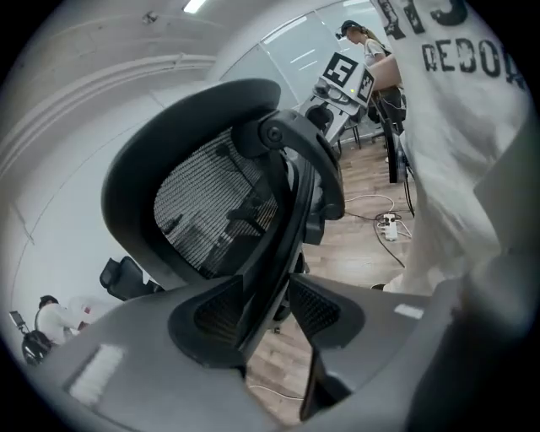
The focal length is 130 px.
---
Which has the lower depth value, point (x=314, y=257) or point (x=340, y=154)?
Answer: Point (x=314, y=257)
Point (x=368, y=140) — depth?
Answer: 1.70 m
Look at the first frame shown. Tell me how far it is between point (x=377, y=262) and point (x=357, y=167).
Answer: 1.29 m
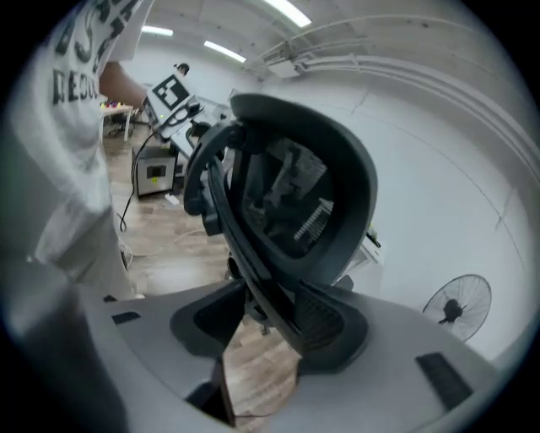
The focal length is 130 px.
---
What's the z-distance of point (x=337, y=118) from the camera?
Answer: 1.72 m
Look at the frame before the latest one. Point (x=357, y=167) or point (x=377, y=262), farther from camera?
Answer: Point (x=357, y=167)
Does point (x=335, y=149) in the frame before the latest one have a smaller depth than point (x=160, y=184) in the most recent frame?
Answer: No
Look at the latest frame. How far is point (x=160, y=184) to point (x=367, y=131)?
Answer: 2.77 m
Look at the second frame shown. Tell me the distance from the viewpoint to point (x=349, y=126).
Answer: 1.59 m
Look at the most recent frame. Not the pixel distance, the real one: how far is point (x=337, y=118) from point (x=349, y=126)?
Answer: 0.28 m
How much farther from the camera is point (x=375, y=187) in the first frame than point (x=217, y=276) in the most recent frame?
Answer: 0.20 m
